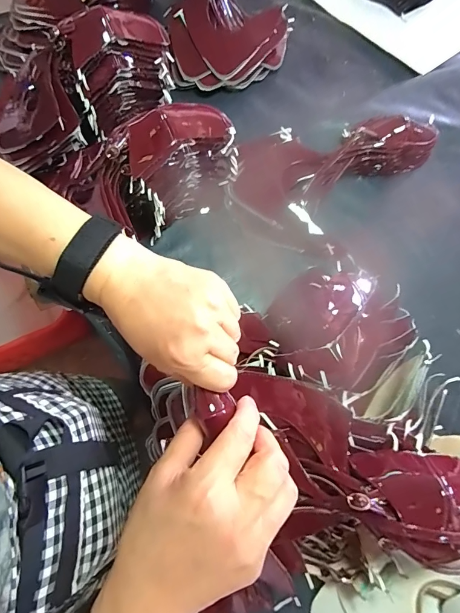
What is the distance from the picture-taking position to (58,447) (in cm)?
38.3

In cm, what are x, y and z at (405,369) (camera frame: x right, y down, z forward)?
(20.5, 7.2, 44.8)

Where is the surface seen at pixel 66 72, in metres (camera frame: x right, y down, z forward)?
(-0.245, -0.352, 0.489)

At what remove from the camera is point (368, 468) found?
1.251 ft

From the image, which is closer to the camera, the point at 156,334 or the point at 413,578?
the point at 156,334

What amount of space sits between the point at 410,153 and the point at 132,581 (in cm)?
66.4

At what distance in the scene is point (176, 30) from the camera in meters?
0.664

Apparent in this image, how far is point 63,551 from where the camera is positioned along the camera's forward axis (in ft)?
1.179

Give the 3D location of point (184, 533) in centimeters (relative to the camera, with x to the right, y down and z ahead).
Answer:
(-2.8, 13.1, 21.5)

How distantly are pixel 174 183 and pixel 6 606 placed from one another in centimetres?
47.5

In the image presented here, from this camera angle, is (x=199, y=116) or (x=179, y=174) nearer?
(x=199, y=116)

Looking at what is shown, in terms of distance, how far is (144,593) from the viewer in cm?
21.4

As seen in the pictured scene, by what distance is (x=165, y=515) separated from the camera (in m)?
0.221

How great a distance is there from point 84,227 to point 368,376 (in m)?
0.358

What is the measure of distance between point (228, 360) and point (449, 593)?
424 millimetres

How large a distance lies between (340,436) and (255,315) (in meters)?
0.214

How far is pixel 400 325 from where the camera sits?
48.2cm

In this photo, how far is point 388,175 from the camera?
0.640 meters

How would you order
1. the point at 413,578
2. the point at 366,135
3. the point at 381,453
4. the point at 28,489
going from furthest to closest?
the point at 366,135 → the point at 413,578 → the point at 381,453 → the point at 28,489

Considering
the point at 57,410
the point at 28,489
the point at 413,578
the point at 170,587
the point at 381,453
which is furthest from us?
the point at 413,578

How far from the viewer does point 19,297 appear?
1216 millimetres

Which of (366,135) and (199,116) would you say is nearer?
(199,116)

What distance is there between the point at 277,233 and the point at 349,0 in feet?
1.944
